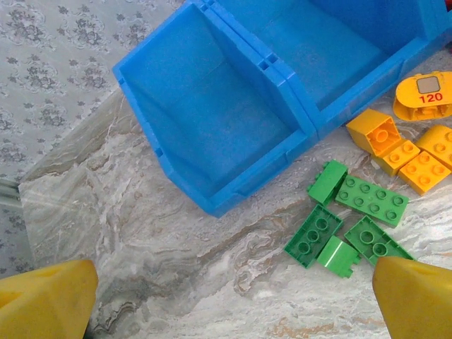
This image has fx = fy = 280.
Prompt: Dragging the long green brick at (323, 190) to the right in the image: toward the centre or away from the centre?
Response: away from the centre

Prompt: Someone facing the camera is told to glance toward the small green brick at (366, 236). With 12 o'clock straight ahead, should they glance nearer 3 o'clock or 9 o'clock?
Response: 9 o'clock

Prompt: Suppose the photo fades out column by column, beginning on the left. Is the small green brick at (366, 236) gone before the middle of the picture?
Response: no

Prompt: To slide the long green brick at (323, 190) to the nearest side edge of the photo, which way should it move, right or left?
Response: right

